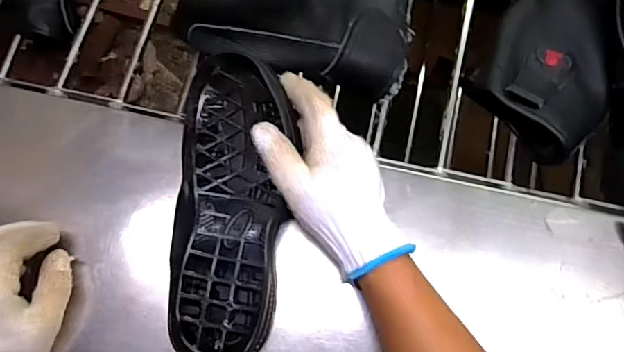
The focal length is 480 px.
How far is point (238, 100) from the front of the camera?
446 millimetres

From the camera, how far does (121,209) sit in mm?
467

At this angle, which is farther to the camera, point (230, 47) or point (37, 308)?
point (230, 47)

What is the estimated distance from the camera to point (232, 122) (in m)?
0.443

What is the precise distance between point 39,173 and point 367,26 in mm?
367

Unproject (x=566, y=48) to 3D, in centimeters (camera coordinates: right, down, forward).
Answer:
(25.9, -12.9, 50.0)

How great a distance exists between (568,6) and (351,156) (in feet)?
0.978

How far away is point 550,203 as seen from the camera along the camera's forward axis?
461 millimetres

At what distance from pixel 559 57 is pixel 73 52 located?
524 millimetres

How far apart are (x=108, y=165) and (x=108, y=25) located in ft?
1.335

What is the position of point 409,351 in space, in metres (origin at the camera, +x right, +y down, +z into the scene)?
(0.074, 0.134, 0.367)

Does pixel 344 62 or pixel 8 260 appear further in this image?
pixel 344 62

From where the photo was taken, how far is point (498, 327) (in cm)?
42.9

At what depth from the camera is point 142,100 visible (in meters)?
0.759

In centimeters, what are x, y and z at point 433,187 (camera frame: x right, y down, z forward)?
(11.6, 1.1, 46.1)

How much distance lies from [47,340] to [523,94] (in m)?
0.483

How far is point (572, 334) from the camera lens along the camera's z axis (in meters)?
0.432

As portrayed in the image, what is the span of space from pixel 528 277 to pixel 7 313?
17.56 inches

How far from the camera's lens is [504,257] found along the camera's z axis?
447mm

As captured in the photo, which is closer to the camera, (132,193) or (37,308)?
(37,308)

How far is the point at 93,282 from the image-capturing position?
1.471 feet
